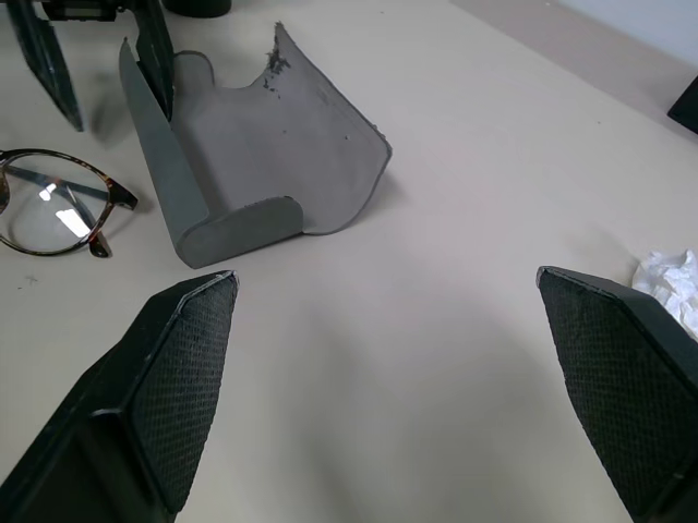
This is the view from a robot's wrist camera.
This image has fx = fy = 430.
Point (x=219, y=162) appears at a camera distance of 245 millimetres.
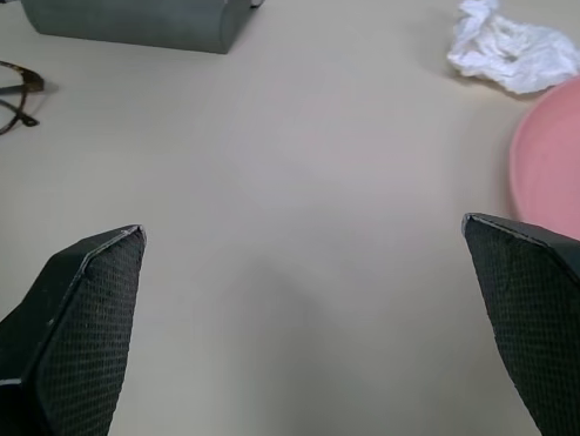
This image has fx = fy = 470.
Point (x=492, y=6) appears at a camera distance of 271 millimetres.
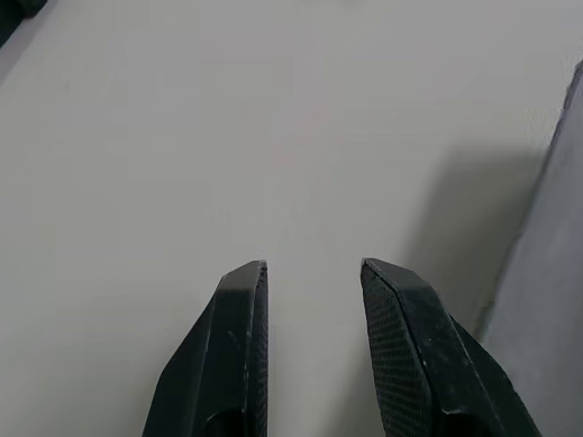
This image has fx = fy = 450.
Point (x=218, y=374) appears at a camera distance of 62 millimetres.
